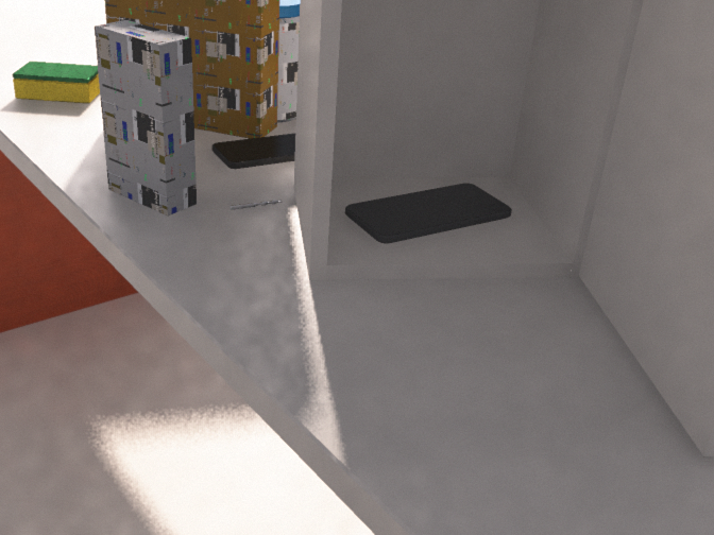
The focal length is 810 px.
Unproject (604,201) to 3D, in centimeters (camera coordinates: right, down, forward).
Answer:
(21.0, -5.6, 69.4)

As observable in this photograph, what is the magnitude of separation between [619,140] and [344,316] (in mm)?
266

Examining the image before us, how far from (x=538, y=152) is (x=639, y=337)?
25.8cm

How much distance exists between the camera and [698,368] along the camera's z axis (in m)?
0.548

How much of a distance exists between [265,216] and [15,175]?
1.302 meters

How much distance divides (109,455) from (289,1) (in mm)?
1088

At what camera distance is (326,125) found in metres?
0.643

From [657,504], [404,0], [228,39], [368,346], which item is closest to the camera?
[657,504]

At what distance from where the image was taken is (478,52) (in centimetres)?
83.2

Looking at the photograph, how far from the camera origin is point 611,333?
670mm

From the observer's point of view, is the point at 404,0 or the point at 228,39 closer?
the point at 404,0

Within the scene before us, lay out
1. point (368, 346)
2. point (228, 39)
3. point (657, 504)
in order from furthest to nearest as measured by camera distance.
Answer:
1. point (228, 39)
2. point (368, 346)
3. point (657, 504)

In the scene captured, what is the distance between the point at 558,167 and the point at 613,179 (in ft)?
0.331

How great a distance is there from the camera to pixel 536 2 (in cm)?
81.5

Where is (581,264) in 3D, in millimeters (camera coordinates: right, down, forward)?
(204, -2, 740)

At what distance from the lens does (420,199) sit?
32.36 inches

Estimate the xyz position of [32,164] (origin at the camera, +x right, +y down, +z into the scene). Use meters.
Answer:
(-0.361, -0.115, 0.895)

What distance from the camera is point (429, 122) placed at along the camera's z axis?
2.832ft

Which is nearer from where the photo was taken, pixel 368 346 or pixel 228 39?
pixel 368 346

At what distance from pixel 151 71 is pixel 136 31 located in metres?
0.049

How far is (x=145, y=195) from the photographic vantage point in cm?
81.1

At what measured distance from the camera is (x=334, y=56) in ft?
2.023
